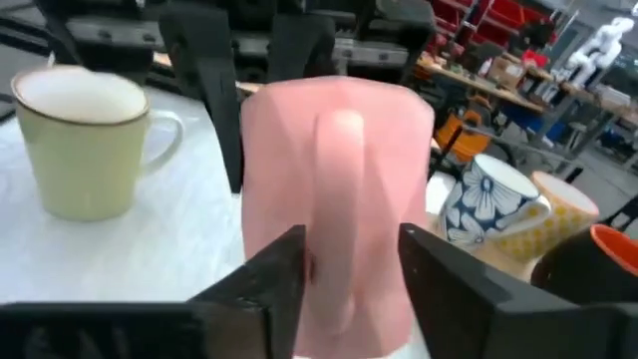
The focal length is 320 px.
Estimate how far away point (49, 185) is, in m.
0.278
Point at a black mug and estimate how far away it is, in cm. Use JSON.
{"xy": [585, 272], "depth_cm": 32.0}
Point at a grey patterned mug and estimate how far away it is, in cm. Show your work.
Location: (494, 194)
Edges: (474, 247), (519, 172)
Size in the image = sqrt((519 - 474)^2 + (247 - 172)^2) = 87 px
Physical size: about 10.4 cm
Depth = focal length * physical size / size in the image = 320 * 10.4 / 87 = 38.3 cm
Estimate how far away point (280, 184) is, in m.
0.116
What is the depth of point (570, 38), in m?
3.722
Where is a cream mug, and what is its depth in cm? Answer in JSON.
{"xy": [85, 115], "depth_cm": 25.2}
